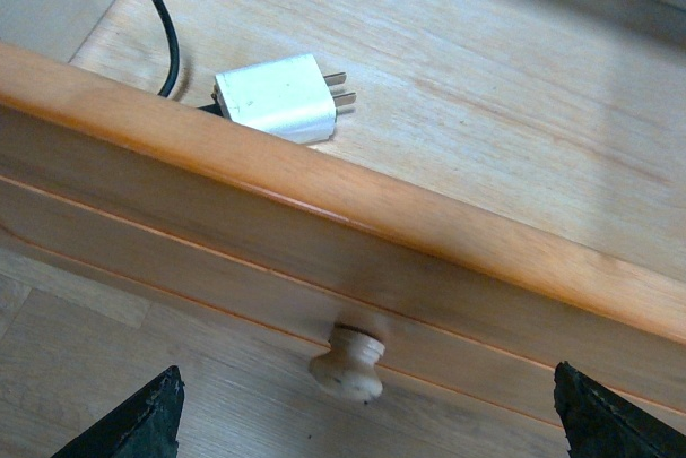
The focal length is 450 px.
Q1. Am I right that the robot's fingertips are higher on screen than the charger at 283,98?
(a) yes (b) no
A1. b

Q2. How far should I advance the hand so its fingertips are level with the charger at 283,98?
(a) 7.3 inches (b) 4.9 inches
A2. b

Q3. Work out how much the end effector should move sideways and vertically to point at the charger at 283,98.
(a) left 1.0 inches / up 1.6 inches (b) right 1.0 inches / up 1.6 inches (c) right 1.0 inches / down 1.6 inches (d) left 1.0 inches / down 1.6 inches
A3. a

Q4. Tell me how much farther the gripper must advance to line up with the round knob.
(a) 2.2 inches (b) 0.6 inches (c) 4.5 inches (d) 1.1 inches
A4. d

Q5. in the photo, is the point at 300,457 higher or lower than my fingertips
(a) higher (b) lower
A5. b

